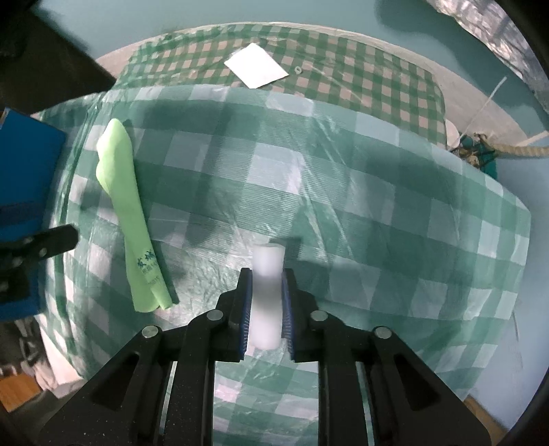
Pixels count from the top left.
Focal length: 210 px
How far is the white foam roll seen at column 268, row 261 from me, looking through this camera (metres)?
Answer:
Its depth is about 0.114 m.
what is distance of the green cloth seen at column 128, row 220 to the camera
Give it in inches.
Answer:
5.6 in from the camera.
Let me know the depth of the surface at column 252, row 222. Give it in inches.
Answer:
Maybe 5.4 in.
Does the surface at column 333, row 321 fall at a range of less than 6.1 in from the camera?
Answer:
yes
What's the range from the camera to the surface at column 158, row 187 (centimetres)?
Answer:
14.8 cm from the camera.
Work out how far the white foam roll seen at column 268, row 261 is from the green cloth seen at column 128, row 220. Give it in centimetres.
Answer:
Straight line: 11.5 cm.
